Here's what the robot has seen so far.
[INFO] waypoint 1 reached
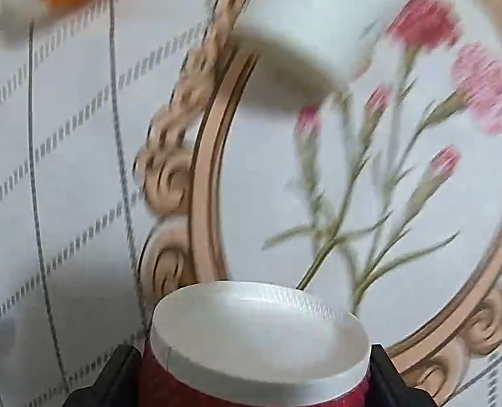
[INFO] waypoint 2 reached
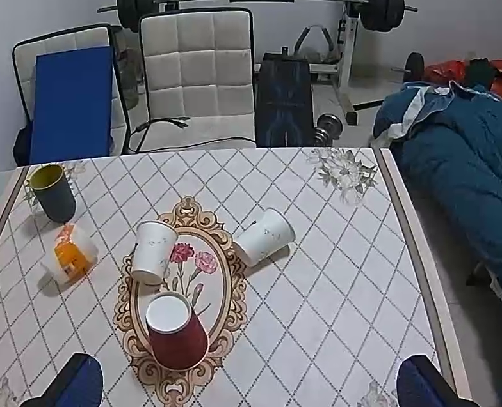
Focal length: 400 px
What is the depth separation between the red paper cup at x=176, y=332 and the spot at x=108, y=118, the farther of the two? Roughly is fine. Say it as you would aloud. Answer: eighty-two centimetres
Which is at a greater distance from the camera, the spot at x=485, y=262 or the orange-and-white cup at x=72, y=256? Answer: the spot at x=485, y=262
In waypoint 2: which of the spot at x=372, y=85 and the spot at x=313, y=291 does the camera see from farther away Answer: the spot at x=372, y=85
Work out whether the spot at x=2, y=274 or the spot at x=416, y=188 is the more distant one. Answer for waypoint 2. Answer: the spot at x=416, y=188
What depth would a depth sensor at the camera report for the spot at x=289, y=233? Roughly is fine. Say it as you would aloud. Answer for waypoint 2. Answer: sixty-five centimetres
